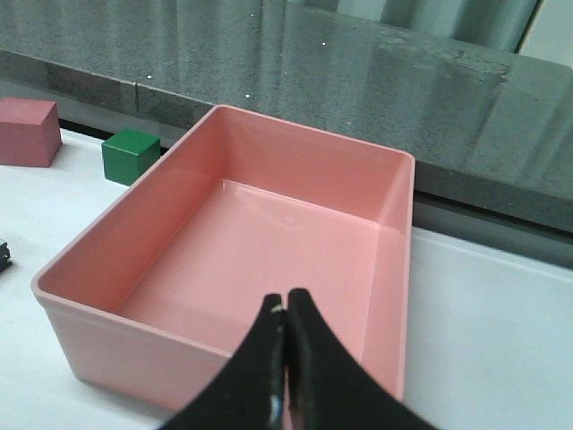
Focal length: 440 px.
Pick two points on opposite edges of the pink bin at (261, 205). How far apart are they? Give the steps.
Physical span ~ 25.3 cm
Edge pixels: (61, 250), (408, 267)
Span in pixels = sqrt((408 - 61)**2 + (267 - 250)**2) = 347 px
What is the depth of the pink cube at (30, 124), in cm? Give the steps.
Physical span ~ 8.1 cm
Edge pixels: (30, 99), (30, 166)
Span in pixels = 166 - 99 = 67 px
Distance from the camera = focal length * physical span / span in pixels = 440 * 8.1 / 67 = 53.2 cm
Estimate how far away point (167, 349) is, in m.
0.271
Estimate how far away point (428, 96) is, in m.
0.685
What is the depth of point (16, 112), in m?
0.519
